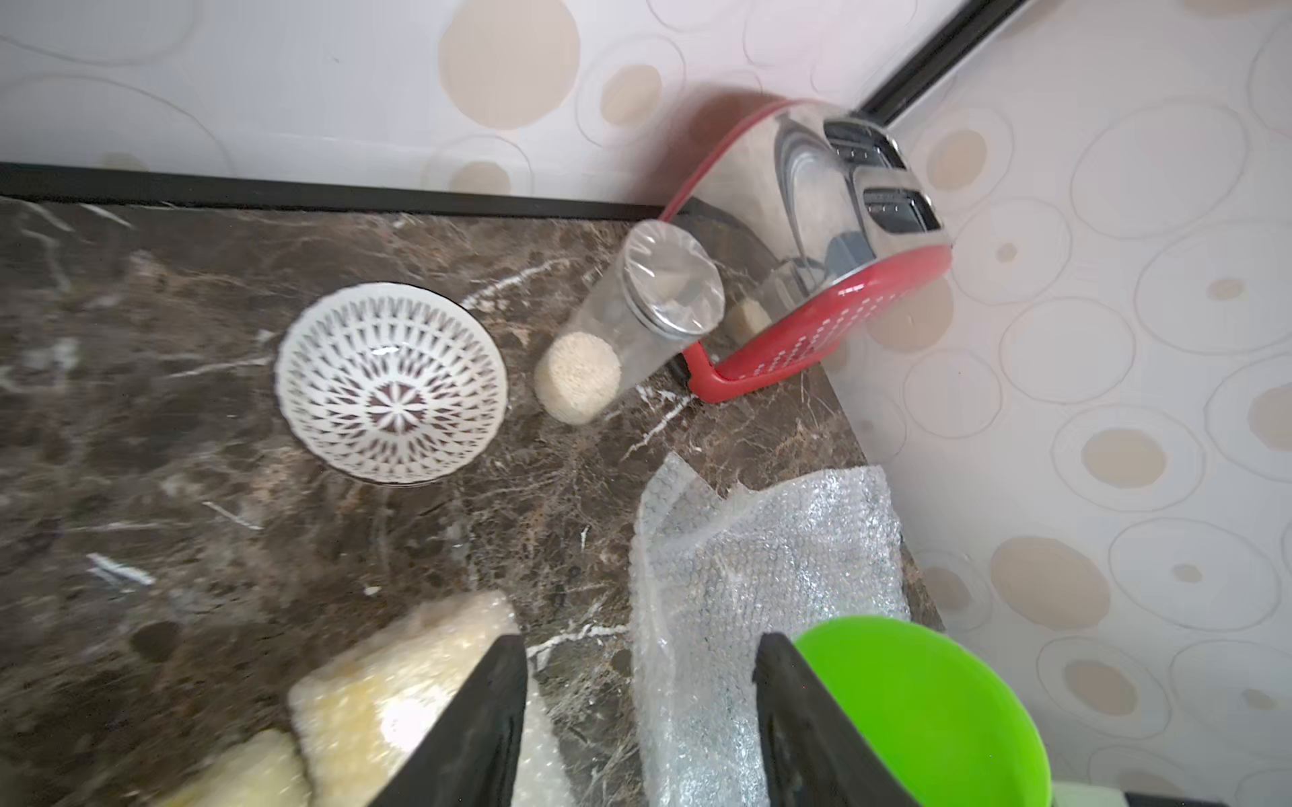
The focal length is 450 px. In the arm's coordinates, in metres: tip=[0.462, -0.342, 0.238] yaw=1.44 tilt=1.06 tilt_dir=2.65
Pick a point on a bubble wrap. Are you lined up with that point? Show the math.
Bubble wrap: pixel (782, 559)
Going straight down, the gripper lands at: (437, 658)
Error right in the picture ≈ 0.295 m
Error up in the picture ≈ 0.077 m
Picture right, in the arm's axes = (cos(yaw), sin(yaw)) = (cos(1.44), sin(1.44)) = (0.130, 0.991)
Picture up, in the arm's axes = (-sin(yaw), cos(yaw)) = (-0.991, 0.130)
Move = error right · picture right + error up · picture up = 0.295 · (0.130, 0.991) + 0.077 · (-0.991, 0.130) = (-0.038, 0.302) m
Target = tip + move = (0.462, -0.342) + (-0.038, 0.302) = (0.424, -0.040) m
Length of the move = √((-0.038)² + 0.302²) = 0.304 m
Lined up (within 0.02 m)? 0.304 ≥ 0.02, so no
